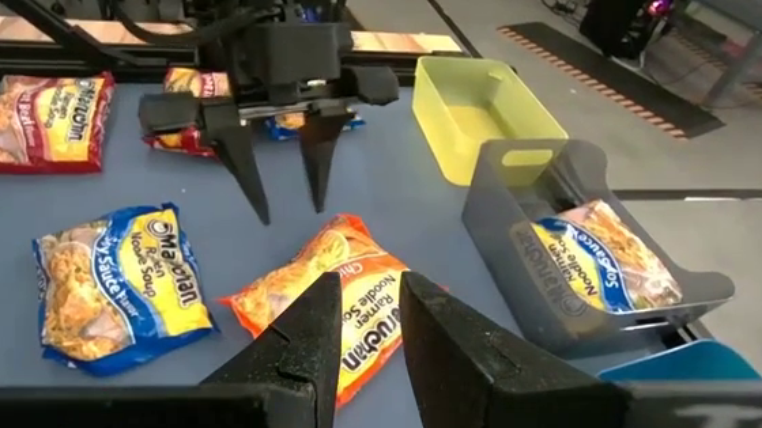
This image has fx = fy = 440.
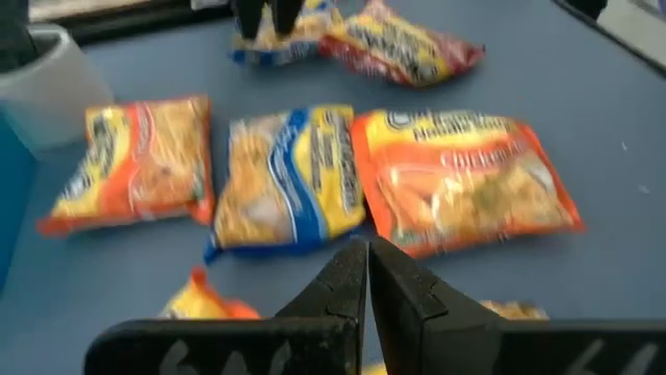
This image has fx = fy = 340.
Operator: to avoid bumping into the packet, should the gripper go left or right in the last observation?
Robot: left
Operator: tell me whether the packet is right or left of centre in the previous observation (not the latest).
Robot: left
